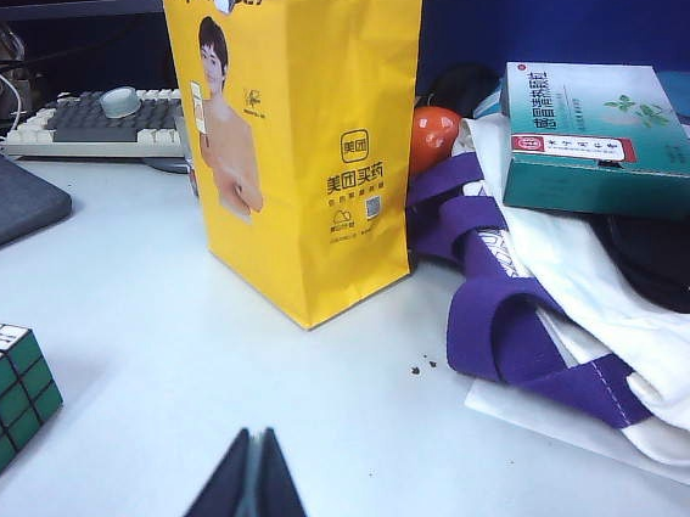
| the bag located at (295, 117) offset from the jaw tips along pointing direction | 22.9 cm |
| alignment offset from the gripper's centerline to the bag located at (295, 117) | 0.3 cm to the left, 2.8 cm down |
